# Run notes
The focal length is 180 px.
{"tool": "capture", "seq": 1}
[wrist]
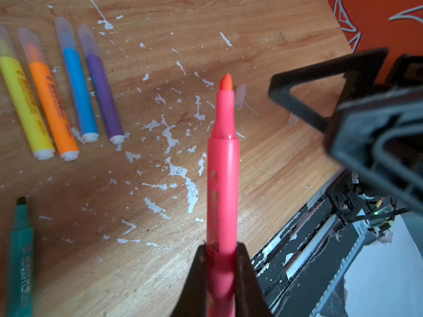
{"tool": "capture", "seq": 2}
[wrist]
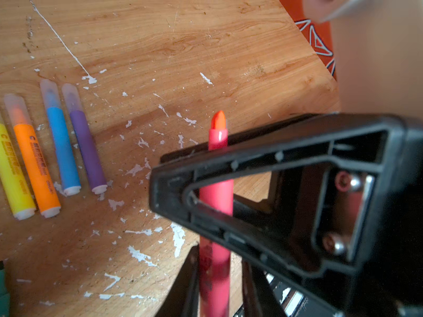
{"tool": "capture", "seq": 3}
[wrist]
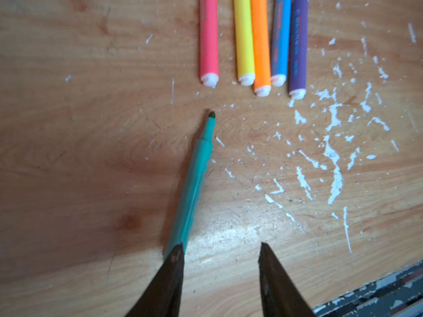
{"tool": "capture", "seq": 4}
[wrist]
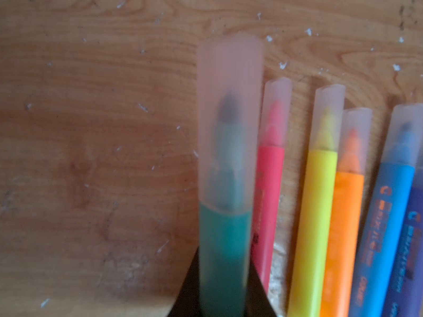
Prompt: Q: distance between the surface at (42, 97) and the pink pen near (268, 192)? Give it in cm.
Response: 13.5 centimeters

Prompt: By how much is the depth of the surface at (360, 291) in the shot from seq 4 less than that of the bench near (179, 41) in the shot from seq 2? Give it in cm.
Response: 22.2 centimeters

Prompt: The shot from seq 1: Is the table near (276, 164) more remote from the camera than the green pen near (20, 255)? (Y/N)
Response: Y

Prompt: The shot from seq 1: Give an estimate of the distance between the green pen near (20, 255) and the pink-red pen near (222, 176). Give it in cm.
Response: 19.8 centimeters

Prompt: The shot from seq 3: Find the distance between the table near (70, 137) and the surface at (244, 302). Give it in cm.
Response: 19.5 centimeters

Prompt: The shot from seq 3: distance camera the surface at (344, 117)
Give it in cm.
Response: 20.1 centimeters

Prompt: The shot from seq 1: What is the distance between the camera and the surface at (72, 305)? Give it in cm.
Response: 17.5 centimeters

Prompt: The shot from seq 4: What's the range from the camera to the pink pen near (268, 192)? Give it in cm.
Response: 9.7 centimeters

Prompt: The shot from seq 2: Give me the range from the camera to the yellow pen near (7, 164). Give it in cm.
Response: 18.4 centimeters

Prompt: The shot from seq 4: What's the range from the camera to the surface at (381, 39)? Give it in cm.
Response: 11.2 centimeters

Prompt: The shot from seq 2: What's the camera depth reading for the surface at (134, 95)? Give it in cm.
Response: 26.4 centimeters

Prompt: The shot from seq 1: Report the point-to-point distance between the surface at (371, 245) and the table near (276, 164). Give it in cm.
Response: 25.3 centimeters

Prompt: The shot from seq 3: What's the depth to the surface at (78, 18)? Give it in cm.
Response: 13.5 centimeters

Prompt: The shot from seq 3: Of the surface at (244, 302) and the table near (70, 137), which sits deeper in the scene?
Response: the surface at (244, 302)

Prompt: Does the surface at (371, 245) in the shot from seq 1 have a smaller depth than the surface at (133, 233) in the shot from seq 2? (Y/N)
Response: N

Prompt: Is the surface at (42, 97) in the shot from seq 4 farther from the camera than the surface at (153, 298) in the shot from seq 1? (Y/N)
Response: N

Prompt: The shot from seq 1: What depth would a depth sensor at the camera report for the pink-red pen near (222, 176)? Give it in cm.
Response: 7.7 centimeters

